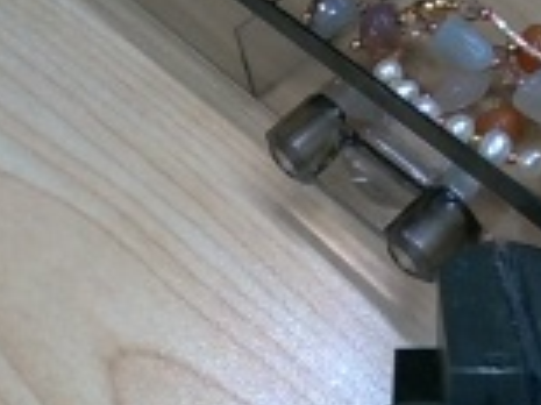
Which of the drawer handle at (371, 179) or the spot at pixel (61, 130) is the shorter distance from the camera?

The drawer handle at (371, 179)

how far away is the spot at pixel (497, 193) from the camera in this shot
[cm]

9.5 centimeters

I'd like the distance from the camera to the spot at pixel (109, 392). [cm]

11.8 centimeters

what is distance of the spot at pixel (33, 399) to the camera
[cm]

11.9 centimeters

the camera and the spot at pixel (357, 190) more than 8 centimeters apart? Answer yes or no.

Yes

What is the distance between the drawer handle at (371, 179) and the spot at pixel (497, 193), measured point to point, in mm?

25 millimeters

